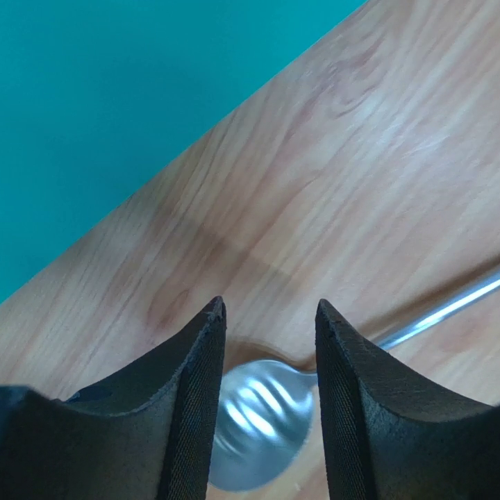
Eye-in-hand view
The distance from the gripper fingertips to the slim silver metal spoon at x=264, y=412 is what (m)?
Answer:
I'd put it at 0.049 m.
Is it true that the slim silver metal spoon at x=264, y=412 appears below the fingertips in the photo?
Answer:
Yes.
